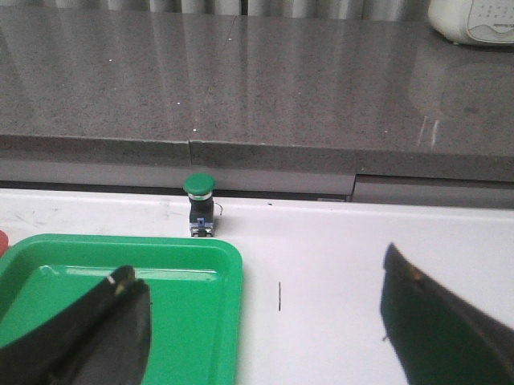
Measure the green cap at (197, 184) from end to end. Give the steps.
True size: about 3.7 cm
Edges: (184, 184), (214, 184)
Size in pixels = 214 - 184 = 30 px
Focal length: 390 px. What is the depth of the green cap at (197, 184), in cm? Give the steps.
Distance = focal length * true size / size in pixels = 390 * 3.7 / 30 = 48.1 cm
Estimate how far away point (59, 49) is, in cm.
78.2
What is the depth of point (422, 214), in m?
0.552
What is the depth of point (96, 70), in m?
0.703
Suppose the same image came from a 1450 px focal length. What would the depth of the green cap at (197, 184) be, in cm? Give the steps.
Distance = focal length * true size / size in pixels = 1450 * 3.7 / 30 = 178.8 cm
